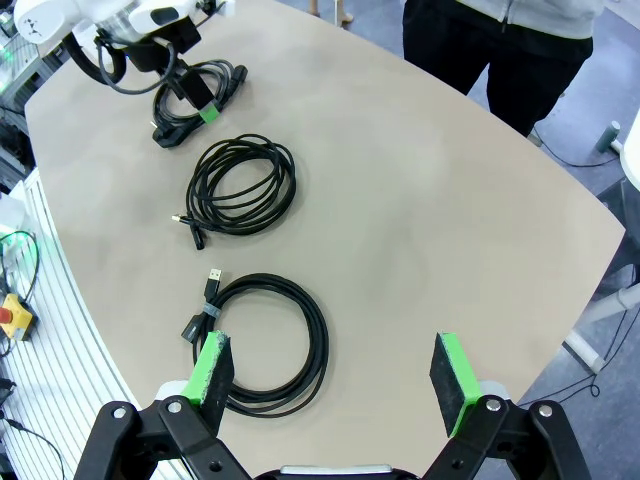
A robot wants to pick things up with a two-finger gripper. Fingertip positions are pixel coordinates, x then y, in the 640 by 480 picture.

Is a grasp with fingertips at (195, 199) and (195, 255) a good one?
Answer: No

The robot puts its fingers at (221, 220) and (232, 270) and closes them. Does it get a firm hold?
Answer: No

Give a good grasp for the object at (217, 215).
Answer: [[175, 233], [225, 194]]

